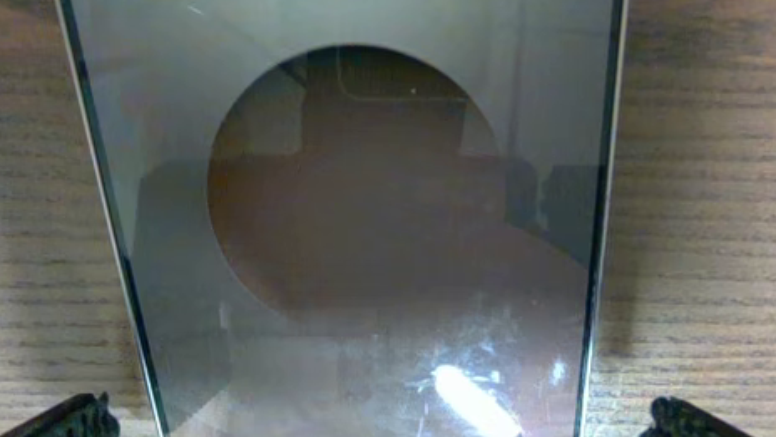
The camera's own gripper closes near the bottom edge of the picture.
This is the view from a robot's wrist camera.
end-effector offset to the phone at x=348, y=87: Left 0.006 metres, up 0.055 metres, forward 0.017 metres.
